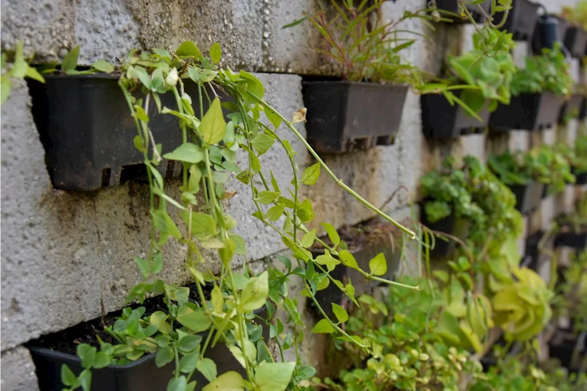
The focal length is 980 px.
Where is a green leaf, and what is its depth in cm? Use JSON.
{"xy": [213, 123], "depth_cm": 104.6}
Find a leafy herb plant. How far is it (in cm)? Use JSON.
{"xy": [484, 69], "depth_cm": 194.9}
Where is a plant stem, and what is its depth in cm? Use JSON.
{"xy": [333, 175], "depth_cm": 116.6}
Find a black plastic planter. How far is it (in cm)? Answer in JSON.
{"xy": [96, 130], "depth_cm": 106.9}
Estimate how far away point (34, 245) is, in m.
1.088
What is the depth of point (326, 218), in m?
1.648
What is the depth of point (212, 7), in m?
1.311
